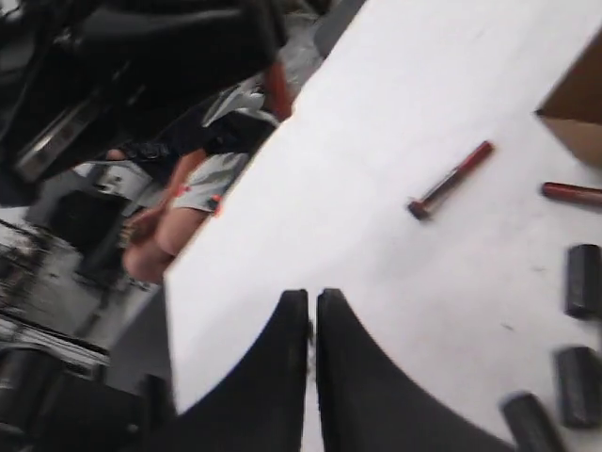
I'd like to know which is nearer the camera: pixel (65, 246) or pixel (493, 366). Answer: pixel (493, 366)
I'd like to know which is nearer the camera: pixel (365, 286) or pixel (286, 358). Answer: pixel (286, 358)
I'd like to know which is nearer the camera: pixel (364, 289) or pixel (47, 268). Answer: pixel (364, 289)
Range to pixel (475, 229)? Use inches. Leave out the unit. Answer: 12.0
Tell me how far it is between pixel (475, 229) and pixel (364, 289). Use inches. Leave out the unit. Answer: 3.9
